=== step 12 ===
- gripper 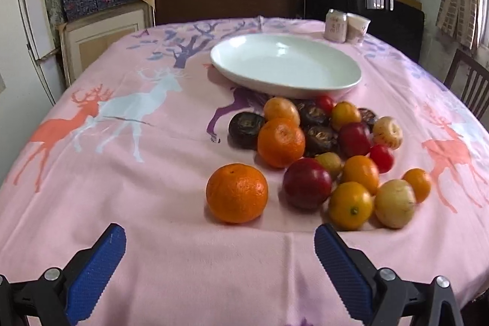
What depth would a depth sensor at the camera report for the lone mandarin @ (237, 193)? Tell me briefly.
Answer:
Approximately 156 mm.
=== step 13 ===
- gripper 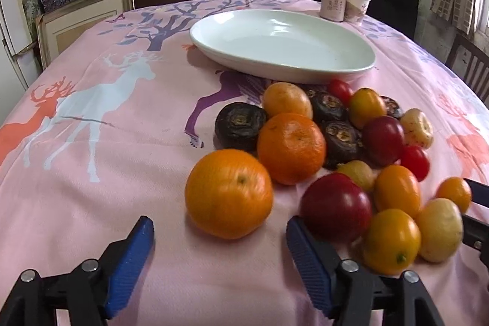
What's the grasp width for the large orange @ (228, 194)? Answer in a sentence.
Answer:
That'd be about 44 mm.
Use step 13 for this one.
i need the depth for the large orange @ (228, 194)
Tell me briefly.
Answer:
Estimated at 103 mm.
